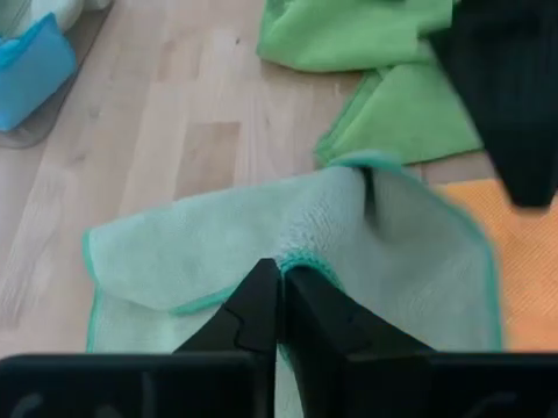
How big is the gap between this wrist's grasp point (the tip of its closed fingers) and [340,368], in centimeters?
4.9

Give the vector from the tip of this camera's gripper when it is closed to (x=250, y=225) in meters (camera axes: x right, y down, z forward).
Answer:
(-0.020, -0.008, 0.148)

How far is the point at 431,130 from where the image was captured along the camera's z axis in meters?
0.28

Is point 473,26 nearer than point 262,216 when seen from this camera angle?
Yes

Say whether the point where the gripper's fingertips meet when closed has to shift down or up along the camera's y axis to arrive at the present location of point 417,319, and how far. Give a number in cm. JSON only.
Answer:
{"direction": "down", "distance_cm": 3.7}

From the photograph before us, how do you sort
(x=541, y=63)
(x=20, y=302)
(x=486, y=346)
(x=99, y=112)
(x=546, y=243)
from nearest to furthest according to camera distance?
(x=541, y=63) < (x=486, y=346) < (x=546, y=243) < (x=20, y=302) < (x=99, y=112)

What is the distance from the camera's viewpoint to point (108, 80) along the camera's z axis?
36.0 centimetres

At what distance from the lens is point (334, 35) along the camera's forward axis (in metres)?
0.31

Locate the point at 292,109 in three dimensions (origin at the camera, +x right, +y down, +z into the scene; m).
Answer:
(0.010, -0.083, 0.316)

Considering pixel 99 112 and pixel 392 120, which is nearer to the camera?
pixel 392 120

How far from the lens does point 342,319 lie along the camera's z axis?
70mm

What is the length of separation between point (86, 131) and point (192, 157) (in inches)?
4.51

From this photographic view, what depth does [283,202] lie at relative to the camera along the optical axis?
0.26 m

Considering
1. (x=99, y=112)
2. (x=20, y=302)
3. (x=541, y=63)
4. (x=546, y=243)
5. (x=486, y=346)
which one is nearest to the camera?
(x=541, y=63)

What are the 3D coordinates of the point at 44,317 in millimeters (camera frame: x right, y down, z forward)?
(-178, 83, 269)

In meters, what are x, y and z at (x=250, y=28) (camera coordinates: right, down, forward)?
(-0.028, -0.174, 0.361)

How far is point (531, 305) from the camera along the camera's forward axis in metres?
0.23

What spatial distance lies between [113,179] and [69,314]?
115 millimetres

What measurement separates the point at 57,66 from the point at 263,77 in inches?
7.93

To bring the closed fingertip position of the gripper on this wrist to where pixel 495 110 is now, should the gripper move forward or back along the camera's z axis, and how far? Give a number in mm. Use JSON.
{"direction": "forward", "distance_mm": 36}

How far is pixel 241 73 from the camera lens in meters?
0.34

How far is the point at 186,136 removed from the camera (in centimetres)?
32.0

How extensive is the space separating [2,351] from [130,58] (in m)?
0.29

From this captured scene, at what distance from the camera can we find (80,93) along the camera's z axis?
14.10 inches

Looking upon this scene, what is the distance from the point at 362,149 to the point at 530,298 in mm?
138

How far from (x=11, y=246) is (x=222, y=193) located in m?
0.19

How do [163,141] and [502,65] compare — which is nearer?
[502,65]
